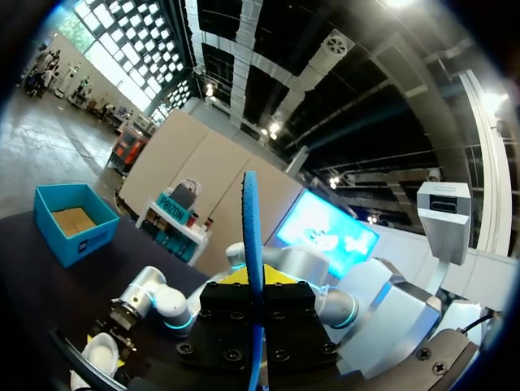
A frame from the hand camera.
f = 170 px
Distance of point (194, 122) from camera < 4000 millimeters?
Yes

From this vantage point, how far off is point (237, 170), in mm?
2218 millimeters

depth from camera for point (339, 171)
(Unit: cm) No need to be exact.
587 centimeters

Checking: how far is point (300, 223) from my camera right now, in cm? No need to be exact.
192 centimeters

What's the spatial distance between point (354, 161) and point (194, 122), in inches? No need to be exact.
197 inches

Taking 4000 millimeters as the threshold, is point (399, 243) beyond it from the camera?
No

